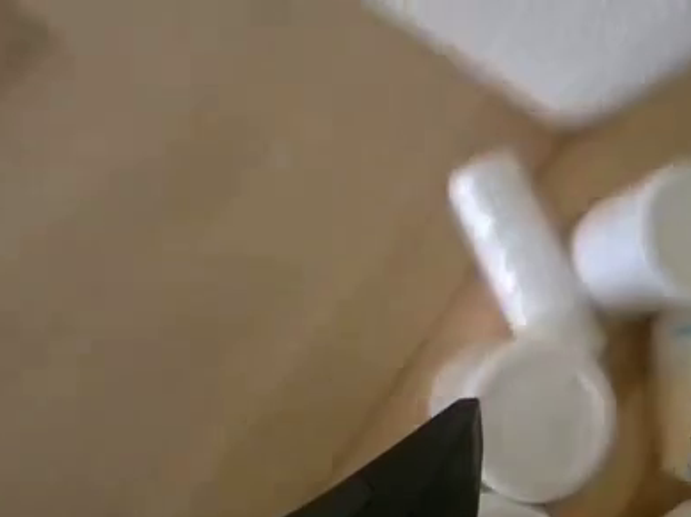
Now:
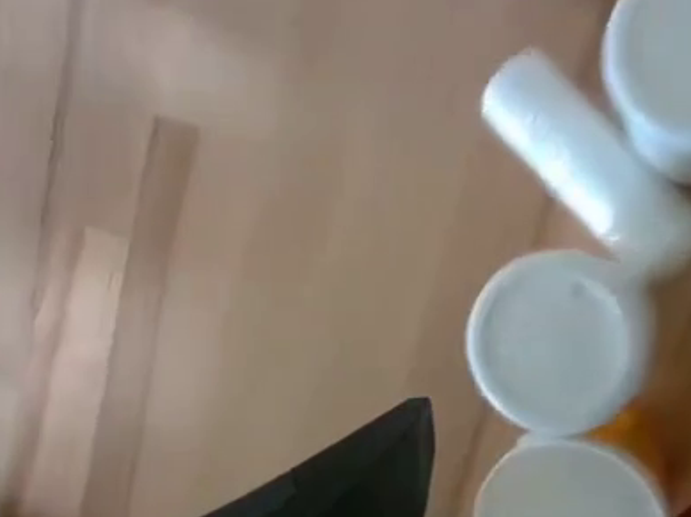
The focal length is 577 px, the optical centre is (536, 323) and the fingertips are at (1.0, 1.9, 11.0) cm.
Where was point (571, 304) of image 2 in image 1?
[566, 392]
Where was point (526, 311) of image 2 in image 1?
[530, 388]
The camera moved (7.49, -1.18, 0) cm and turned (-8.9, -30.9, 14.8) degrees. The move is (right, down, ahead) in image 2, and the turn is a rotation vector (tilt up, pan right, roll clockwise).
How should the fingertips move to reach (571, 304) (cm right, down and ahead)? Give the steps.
Same point in image 1: (566, 392)
Lens distortion: small
Corrected for the turn = (566, 392) rotated by (8.9, 30.9, -14.8) degrees = (928, 247)
Parallax in x = 928 - 571 = 357 px
Pixels from centre = 928 - 536 = 392 px
Depth = (focal length * move right - pixels from centre * move ahead) / parallax = (577 * 7.49 - 392 * 0) / 357 = (4321.73 - 0) / 357 = 4321.73 / 357 = 12.1 cm
Right of the camera = (x - centre x) * depth / focal length = (571 - 536) * 12.1 / 577 = 0.7 cm
Down from the camera = (y - centre y) * depth / focal length = (304 - 323) * 12.1 / 577 = -0.4 cm
From the fingertips = (right, down, depth) - fingertips = (0.7, -0.4, 12.1) - (1.0, 1.9, 11.0) = (-0.3, -2.3, 1.1) cm
Is that point where the fingertips would close? no
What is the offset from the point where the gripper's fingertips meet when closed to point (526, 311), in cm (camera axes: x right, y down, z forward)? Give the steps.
Same point in image 1: (530, 388)
Lens distortion: small
Corrected for the turn = (530, 388) rotated by (8.9, 30.9, -14.8) degrees = (877, 254)
Parallax in x = 877 - 526 = 351 px
Pixels from centre = 877 - 536 = 341 px
Depth = (focal length * move right - pixels from centre * move ahead) / parallax = (577 * 7.49 - 341 * 0) / 351 = (4321.73 - 0) / 351 = 4321.73 / 351 = 12.3 cm
Right of the camera = (x - centre x) * depth / focal length = (526 - 536) * 12.3 / 577 = -0.2 cm
Down from the camera = (y - centre y) * depth / focal length = (311 - 323) * 12.3 / 577 = -0.3 cm
From the fingertips = (right, down, depth) - fingertips = (-0.2, -0.3, 12.3) - (1.0, 1.9, 11.0) = (-1.2, -2.2, 1.3) cm
Is that point where the fingertips would close? no
